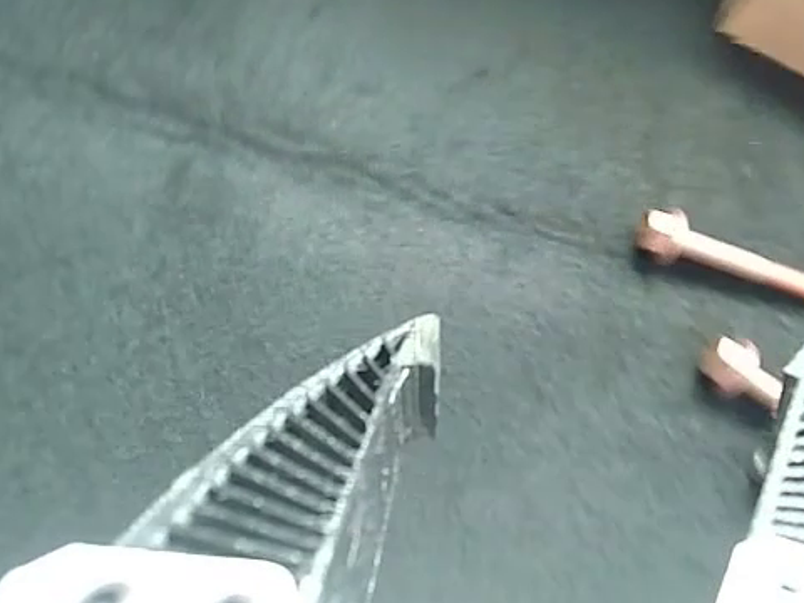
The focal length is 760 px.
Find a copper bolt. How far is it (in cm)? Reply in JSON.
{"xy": [732, 369], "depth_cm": 25.3}
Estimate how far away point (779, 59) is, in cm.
32.4
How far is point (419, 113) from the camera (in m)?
0.267
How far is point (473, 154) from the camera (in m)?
0.265
